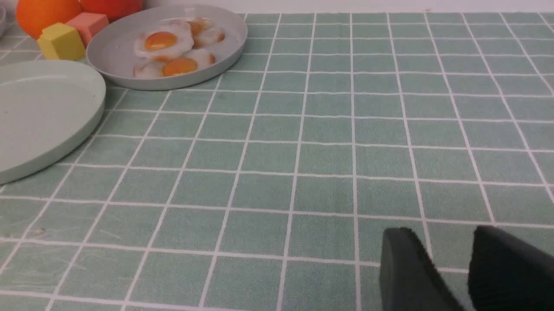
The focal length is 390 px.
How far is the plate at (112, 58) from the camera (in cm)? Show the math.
Real size ~ 18.2 cm
Edge pixels: (86, 53), (245, 42)
Apparent size = sqrt((245 - 86)**2 + (53 - 42)**2) = 159 px
Distance from the camera = focal length * real size / apparent size = 390 * 18.2 / 159 = 44.6 cm
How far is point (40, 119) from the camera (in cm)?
39.0
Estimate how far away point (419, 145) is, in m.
0.344
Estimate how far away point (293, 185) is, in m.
0.315
